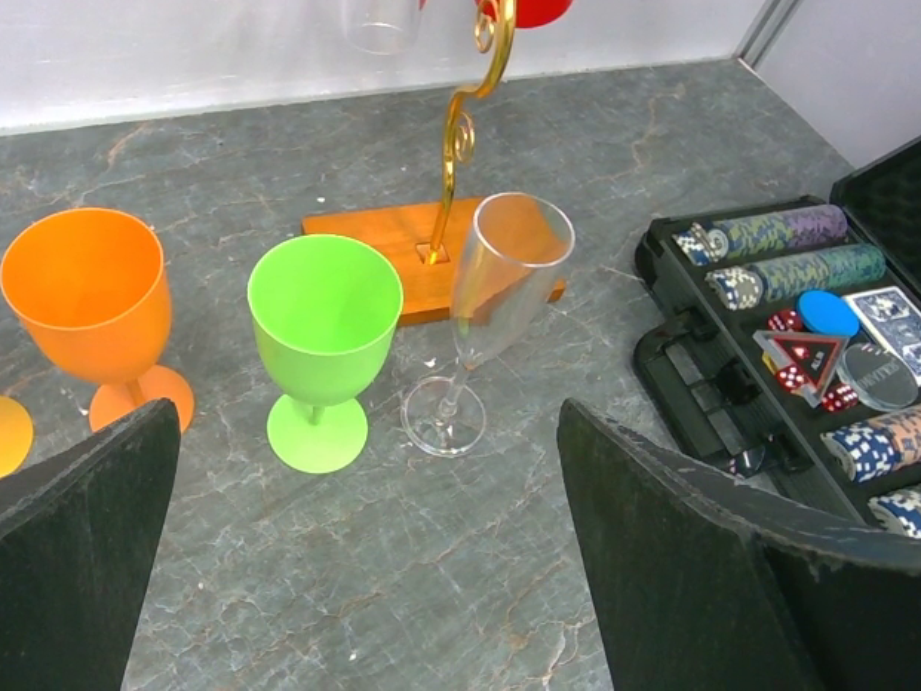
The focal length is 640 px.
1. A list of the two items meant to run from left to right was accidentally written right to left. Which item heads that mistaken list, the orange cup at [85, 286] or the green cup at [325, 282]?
The green cup.
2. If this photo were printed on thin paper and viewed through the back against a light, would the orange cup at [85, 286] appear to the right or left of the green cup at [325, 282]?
Right.
